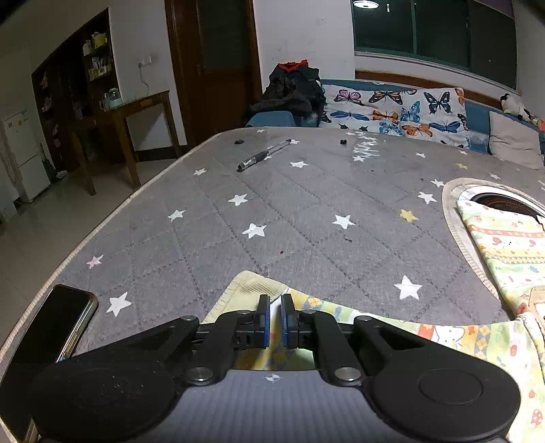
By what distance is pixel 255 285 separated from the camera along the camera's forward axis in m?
0.18

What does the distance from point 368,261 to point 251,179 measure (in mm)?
206

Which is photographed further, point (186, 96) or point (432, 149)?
point (186, 96)

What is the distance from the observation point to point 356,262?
203mm

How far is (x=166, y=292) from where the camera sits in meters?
0.20

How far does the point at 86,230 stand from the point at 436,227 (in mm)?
2181

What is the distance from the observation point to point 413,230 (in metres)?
0.23

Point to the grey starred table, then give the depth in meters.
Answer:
(272,204), 0.287 meters

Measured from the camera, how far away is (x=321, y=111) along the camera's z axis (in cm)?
163.0

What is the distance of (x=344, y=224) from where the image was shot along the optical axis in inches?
9.73

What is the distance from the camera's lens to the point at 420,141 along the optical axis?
0.46 m

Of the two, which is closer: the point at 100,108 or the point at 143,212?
the point at 143,212

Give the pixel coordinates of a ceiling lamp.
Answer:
(366, 3)

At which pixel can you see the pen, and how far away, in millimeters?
(264, 155), 402 millimeters

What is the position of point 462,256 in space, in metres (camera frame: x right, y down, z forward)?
(0.180, 0.016, 0.193)

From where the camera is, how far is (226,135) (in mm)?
553

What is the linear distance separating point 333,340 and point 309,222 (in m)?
0.18

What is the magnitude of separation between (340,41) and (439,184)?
6.302 ft

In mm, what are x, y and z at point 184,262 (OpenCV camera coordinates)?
(-83, 20, 222)

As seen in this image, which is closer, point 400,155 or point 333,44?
point 400,155
